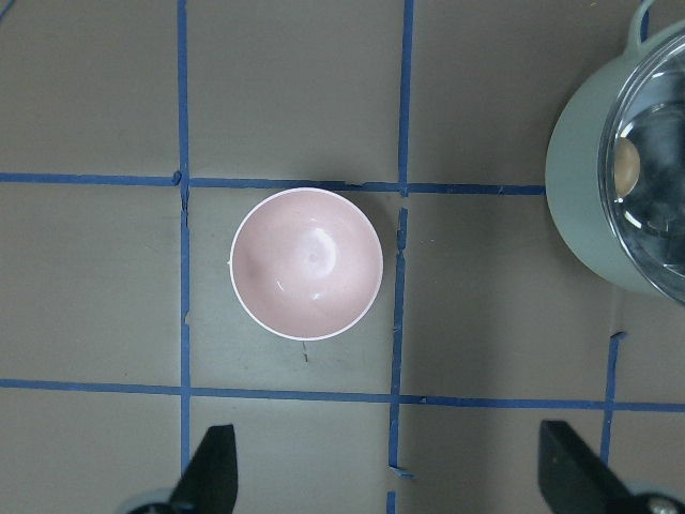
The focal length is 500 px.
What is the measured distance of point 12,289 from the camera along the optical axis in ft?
1.843

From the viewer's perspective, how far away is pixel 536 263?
1.775 feet

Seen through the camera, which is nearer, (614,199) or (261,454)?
(614,199)

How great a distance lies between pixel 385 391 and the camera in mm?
562

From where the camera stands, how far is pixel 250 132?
0.535 metres

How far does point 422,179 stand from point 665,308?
30.3cm

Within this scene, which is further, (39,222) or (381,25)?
(39,222)

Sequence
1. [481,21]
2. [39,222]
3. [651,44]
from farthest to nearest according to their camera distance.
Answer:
1. [39,222]
2. [481,21]
3. [651,44]

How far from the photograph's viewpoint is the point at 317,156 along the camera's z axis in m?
0.536

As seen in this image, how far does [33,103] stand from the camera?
0.538 metres

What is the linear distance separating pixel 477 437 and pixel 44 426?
0.505 metres

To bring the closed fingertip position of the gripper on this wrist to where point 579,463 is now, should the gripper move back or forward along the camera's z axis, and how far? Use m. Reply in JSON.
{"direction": "back", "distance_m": 0.040}

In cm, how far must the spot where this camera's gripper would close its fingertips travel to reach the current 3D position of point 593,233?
36.2

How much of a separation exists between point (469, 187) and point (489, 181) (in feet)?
0.074

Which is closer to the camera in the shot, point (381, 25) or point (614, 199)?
point (614, 199)

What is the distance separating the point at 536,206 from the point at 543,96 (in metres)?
0.115

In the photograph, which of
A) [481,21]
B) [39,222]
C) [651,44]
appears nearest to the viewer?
[651,44]

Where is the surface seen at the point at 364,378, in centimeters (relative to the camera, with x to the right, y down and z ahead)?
(2.0, 13.9, 56.1)

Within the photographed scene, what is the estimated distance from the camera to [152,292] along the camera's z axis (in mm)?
558

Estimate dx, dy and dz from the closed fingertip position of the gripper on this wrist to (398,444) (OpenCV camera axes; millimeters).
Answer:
(47, 158, 408)

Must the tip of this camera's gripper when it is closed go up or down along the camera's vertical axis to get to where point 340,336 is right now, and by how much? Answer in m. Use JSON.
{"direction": "down", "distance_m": 0.032}

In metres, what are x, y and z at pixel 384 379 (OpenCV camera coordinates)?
(0.043, 0.140, 0.561)

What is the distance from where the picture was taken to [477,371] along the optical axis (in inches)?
21.89

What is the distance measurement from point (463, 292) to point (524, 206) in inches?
4.50

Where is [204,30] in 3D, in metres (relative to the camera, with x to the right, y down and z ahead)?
(-0.151, -0.239, 0.524)

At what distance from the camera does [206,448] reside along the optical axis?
5.15 inches

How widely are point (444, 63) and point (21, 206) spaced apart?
0.489m
